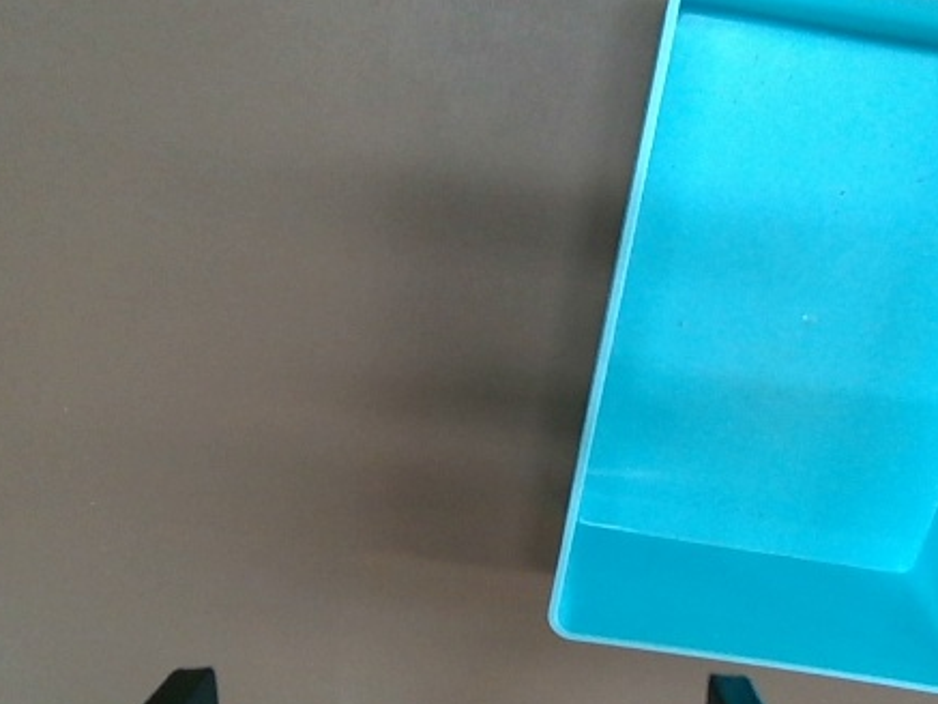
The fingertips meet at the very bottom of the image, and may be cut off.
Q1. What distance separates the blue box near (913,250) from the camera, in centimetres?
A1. 45.0 cm

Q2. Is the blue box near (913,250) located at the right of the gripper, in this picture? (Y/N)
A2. Y

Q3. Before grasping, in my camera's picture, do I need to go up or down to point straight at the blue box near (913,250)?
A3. up

